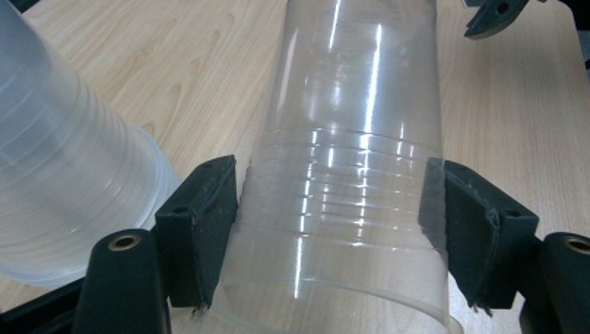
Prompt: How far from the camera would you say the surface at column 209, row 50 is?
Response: Roughly 322 mm from the viewpoint.

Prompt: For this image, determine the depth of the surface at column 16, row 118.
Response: The depth is 79 mm.

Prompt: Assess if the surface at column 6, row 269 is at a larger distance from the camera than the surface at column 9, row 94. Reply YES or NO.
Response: YES

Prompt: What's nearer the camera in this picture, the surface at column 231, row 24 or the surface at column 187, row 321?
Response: the surface at column 187, row 321

